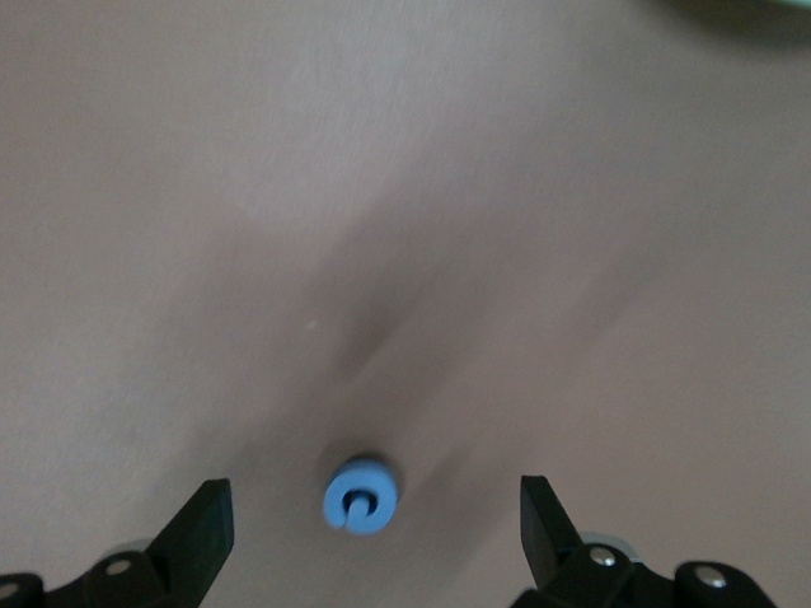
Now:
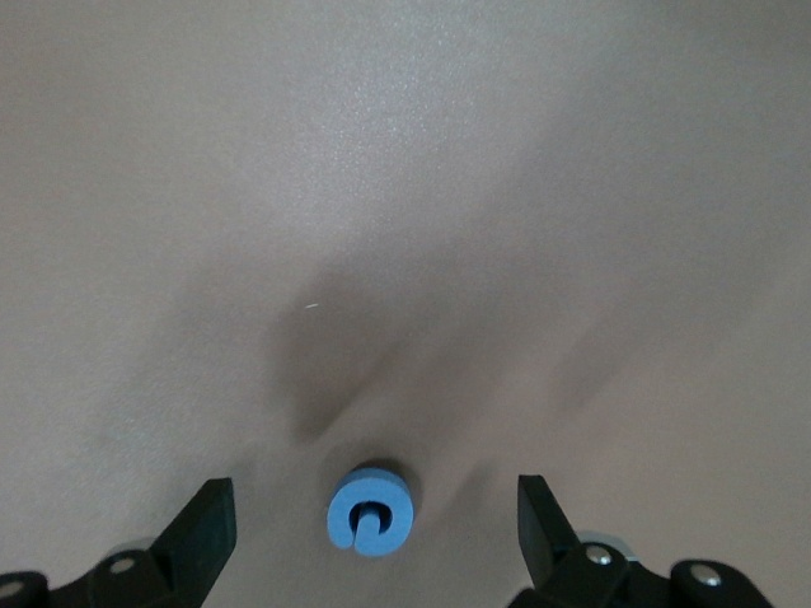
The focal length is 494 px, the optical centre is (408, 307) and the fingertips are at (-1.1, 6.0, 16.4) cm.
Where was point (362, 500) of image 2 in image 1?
[353, 488]
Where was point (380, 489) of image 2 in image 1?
[369, 477]
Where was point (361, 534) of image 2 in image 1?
[352, 517]
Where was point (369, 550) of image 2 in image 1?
[358, 529]
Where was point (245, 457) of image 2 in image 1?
[244, 439]
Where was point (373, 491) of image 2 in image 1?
[362, 480]
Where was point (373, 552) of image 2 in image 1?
[361, 531]
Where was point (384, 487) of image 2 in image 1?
[372, 476]
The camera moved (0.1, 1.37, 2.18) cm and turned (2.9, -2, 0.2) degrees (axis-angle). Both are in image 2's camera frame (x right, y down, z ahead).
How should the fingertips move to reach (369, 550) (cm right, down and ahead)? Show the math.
Match in image 1: (358, 529)
Lens distortion: small
Without the rotation = (358, 529) rotated by (-2.9, 2, -0.2) degrees = (375, 559)
Parallax in y = 559 − 550 = 9 px, too small to triangulate
Depth by eye ≈ 17.9 cm
Right of the camera = (x − centre x) × depth ÷ focal length = (369 − 408) × 17.9 ÷ 494 = -1.4 cm
Down from the camera = (y − centre y) × depth ÷ focal length = (550 − 307) × 17.9 ÷ 494 = 8.8 cm
Offset = (right, down, depth) − fingertips = (-1.4, 8.8, 17.9) − (-1.1, 6.0, 16.4) = (-0.3, 2.8, 1.5) cm
Would closing now pinch that exact spot? no
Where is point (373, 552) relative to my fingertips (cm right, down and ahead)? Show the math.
Match in image 1: (361, 531)
Lens distortion: small
Without the rotation = (361, 531) rotated by (-2.9, 2, -0.2) degrees = (378, 561)
Parallax in y = 561 − 552 = 9 px, too small to triangulate
Depth by eye ≈ 18.0 cm
Right of the camera = (x − centre x) × depth ÷ focal length = (373 − 408) × 18.0 ÷ 494 = -1.3 cm
Down from the camera = (y − centre y) × depth ÷ focal length = (552 − 307) × 18.0 ÷ 494 = 8.9 cm
Offset = (right, down, depth) − fingertips = (-1.3, 8.9, 18.0) − (-1.1, 6.0, 16.4) = (-0.2, 2.9, 1.6) cm
Would closing now pinch that exact spot? no
